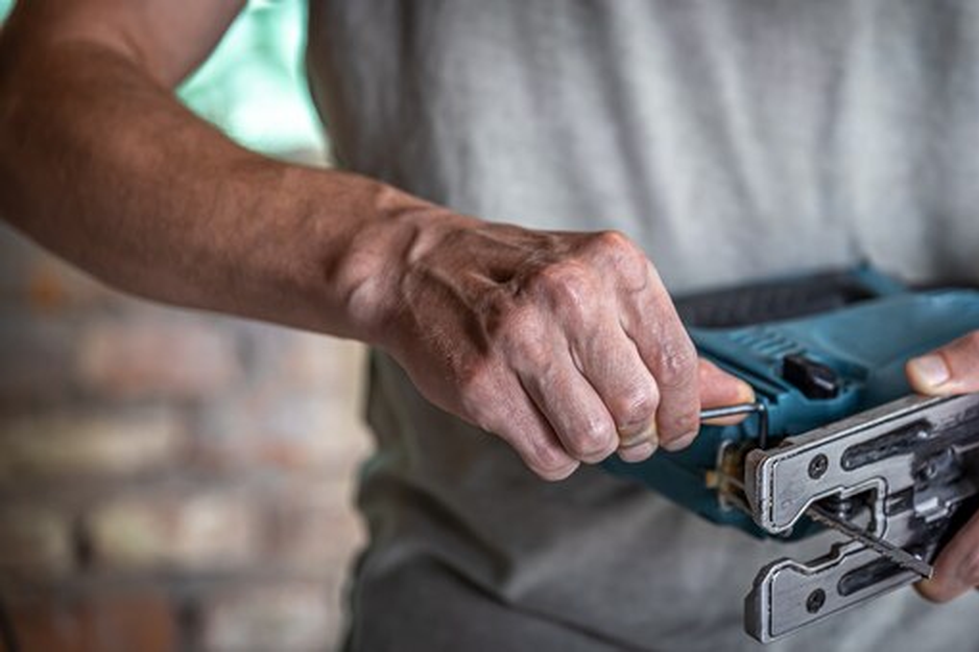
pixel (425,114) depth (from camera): 101.8 centimetres.
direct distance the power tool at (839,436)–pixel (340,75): 34.1 centimetres.
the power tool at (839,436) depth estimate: 81.5 centimetres.
